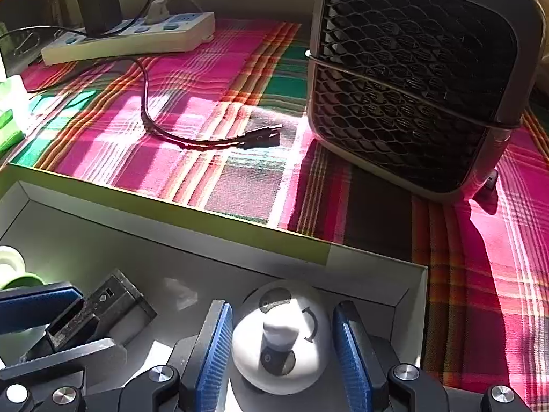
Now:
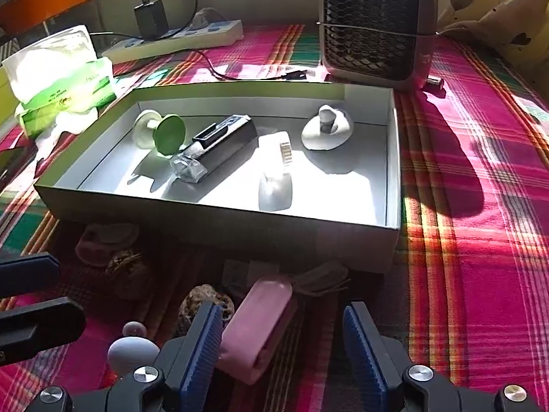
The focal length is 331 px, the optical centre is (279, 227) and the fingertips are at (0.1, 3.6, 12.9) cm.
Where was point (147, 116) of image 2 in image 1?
out of view
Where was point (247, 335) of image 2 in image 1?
out of view
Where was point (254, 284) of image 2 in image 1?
out of view
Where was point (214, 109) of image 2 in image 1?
[114, 223]
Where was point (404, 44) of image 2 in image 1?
[464, 134]
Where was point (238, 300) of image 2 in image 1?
out of view
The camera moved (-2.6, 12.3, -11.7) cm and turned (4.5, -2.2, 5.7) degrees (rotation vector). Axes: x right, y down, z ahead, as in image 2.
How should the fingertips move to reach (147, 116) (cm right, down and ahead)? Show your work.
In image 1: out of view, so can't triangulate
Depth by eye ≈ 24.1 cm
Right of the camera ≈ -10.6 cm
Down from the camera ≈ -8.9 cm
Offset = (right, down, depth) - fingertips = (-10.6, -8.9, 24.1) - (0.1, 3.6, 12.9) = (-10.7, -12.5, 11.2) cm
Is that point where the fingertips would close? no
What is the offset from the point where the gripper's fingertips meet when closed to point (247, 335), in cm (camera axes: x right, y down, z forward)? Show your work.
In image 1: out of view, so can't triangulate
Depth by eye ≈ 12.7 cm
Right of the camera ≈ -1.3 cm
Down from the camera ≈ 4.3 cm
Offset = (right, down, depth) - fingertips = (-1.3, 4.3, 12.7) - (0.1, 3.6, 12.9) = (-1.4, 0.7, -0.2) cm
Is that point where the fingertips would close? yes
